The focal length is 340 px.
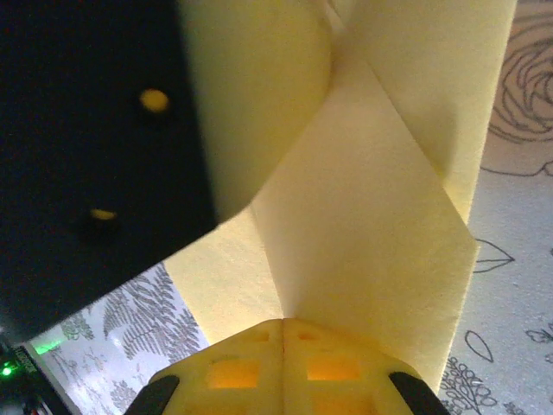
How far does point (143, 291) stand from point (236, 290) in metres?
0.062

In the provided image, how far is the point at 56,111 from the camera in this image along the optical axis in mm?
35

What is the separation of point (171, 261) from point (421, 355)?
91 mm

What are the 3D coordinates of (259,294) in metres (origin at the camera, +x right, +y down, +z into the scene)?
(-0.006, 0.027, 0.103)

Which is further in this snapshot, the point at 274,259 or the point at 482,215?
the point at 274,259

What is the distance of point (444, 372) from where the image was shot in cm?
7.4

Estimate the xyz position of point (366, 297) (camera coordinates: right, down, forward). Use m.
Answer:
(0.020, 0.020, 0.076)

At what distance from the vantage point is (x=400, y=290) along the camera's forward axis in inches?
2.82

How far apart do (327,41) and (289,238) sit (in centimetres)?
4.4

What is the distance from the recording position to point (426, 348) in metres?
0.073

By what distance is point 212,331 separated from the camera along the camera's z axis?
0.123 m

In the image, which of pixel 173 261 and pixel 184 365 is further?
pixel 173 261

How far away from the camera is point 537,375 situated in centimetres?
6.3

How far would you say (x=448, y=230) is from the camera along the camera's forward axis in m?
0.064

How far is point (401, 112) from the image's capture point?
0.064 metres

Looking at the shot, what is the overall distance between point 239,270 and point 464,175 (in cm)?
6.9

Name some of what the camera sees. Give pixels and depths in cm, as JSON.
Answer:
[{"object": "paper", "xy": [363, 234], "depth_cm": 7.2}]

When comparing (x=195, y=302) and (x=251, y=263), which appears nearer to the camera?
(x=251, y=263)
